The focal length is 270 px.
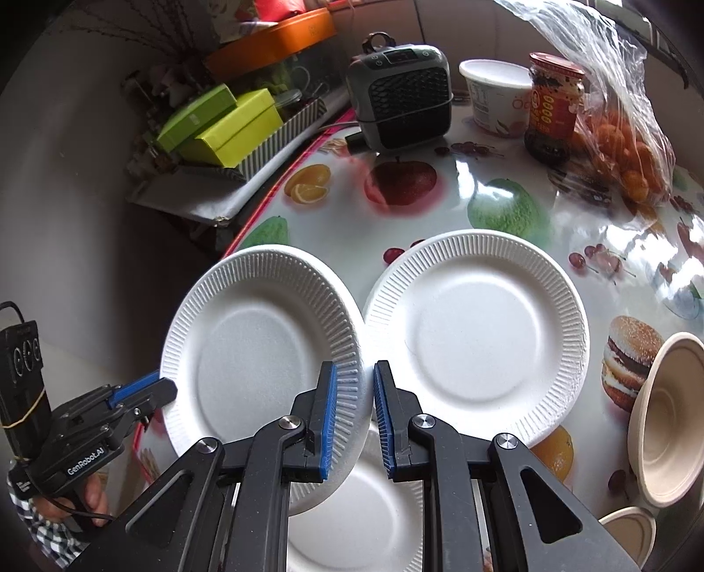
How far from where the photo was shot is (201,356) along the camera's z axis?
171 millimetres

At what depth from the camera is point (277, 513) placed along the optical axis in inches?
1.67

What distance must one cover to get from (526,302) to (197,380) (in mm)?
253

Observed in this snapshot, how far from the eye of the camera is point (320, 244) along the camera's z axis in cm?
27.6

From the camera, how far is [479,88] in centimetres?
24.5

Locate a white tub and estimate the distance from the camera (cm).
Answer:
(498, 97), 23.7 cm

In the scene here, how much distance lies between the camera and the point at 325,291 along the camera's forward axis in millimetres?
142

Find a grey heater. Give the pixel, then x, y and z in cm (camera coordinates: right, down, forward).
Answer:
[401, 97], at (5.2, -20.3, 23.7)

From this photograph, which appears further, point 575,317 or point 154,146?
point 154,146

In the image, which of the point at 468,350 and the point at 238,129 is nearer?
the point at 468,350

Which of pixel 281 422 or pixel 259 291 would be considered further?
pixel 259 291

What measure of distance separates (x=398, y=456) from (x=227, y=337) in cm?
14.3

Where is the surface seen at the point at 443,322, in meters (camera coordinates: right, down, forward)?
(0.069, 0.027, 0.195)

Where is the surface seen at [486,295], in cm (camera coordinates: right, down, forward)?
(10.4, 0.6, 19.3)

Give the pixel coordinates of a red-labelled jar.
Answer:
(555, 105)

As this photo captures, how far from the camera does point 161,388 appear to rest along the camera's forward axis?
15.0 centimetres

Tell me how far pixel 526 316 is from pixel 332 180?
0.867ft

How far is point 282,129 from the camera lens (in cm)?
40.1

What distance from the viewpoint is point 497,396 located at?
15.7 centimetres

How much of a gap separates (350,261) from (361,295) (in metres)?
0.039
